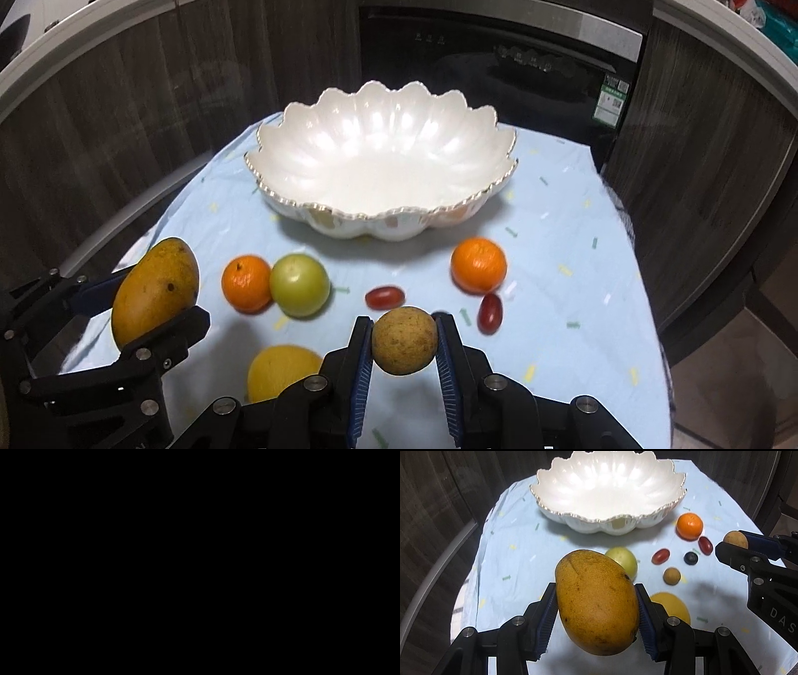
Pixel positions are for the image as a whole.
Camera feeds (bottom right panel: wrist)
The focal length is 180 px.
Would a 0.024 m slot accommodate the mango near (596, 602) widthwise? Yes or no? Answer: no
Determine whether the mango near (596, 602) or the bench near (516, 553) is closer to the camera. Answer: the mango
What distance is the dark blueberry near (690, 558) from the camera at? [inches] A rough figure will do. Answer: approx. 9 in
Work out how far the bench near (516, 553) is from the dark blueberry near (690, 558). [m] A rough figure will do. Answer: approx. 0.27 m
